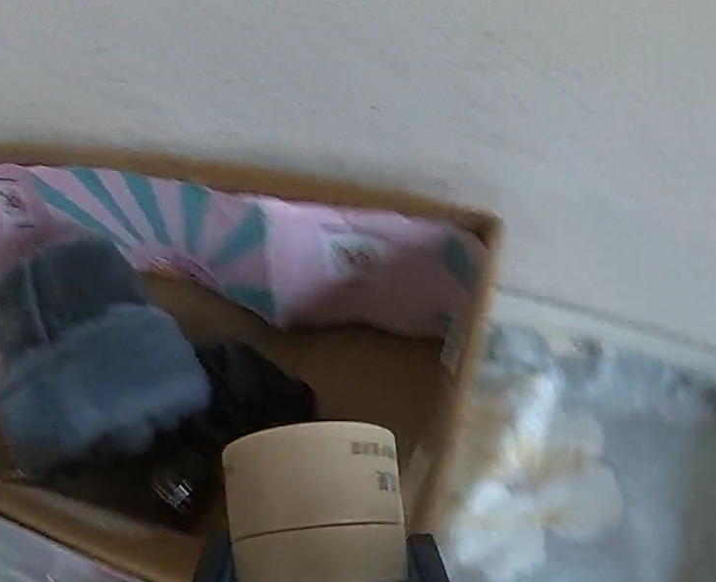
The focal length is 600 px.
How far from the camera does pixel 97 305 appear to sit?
255 mm

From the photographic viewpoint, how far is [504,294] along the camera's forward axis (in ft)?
0.955

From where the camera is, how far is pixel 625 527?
239 mm

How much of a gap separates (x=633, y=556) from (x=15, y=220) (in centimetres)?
37.8

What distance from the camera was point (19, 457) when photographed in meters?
0.230

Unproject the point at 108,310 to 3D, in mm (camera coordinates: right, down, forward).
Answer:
(-113, 6, 255)

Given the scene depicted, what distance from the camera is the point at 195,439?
0.848 feet

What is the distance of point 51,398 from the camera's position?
230 mm

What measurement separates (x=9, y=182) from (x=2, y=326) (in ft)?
0.314

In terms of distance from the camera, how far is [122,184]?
0.279 m

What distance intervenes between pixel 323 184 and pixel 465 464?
14.1 cm

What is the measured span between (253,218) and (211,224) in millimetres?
27

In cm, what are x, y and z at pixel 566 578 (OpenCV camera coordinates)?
(9.6, 12.3, 23.1)

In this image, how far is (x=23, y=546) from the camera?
257 mm

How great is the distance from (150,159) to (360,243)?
112mm

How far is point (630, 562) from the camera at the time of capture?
0.759 ft

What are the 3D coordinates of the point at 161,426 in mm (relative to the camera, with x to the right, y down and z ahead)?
(-87, 59, 250)

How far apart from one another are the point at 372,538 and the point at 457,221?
0.158 metres
